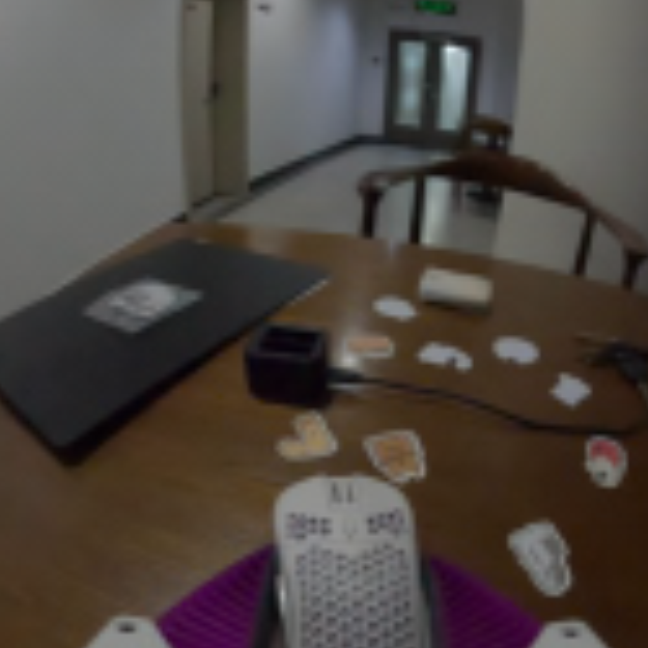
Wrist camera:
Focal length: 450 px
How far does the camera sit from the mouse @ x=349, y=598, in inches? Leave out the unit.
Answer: 4.9
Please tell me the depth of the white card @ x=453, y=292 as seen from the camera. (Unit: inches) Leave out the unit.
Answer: 16.5
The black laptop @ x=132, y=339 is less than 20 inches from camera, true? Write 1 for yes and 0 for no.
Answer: 1
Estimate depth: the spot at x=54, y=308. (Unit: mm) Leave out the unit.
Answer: 403
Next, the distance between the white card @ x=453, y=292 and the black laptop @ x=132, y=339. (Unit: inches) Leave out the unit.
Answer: 11.4
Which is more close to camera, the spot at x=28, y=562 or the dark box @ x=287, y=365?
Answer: spot at x=28, y=562
